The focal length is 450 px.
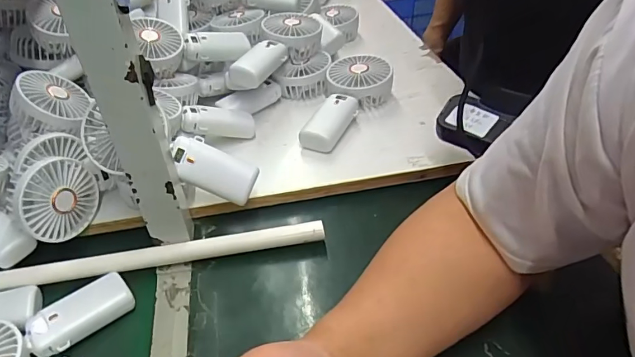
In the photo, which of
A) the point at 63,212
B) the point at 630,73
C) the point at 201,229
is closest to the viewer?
the point at 630,73

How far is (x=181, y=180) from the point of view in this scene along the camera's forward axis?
44.7 cm

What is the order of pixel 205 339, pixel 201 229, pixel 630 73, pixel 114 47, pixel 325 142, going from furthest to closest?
1. pixel 325 142
2. pixel 201 229
3. pixel 205 339
4. pixel 114 47
5. pixel 630 73

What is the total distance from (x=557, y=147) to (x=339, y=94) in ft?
1.076

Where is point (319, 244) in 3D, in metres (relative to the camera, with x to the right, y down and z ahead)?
(0.000, 0.067, 0.459)

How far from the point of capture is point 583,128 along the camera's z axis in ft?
0.866

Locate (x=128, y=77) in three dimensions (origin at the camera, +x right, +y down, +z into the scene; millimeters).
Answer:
(-145, -77, 324)

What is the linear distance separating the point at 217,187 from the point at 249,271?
0.297 ft

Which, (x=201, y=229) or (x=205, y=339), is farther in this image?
(x=201, y=229)

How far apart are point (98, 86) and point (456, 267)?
300 millimetres

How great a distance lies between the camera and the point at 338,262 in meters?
0.446

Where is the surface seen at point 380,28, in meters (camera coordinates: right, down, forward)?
(0.107, -0.268, 0.814)

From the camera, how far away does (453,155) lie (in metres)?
0.524

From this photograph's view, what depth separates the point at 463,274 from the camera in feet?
1.131

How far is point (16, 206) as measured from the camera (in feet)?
1.306

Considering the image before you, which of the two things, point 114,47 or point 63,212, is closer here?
point 114,47

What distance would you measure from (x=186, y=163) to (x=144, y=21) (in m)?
0.243

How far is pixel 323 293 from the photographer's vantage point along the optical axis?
0.417 meters

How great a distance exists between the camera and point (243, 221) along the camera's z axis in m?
0.497

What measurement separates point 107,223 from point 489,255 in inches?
14.87

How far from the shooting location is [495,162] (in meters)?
0.357

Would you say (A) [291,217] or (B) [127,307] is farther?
(A) [291,217]

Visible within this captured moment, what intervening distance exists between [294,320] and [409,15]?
1523 millimetres
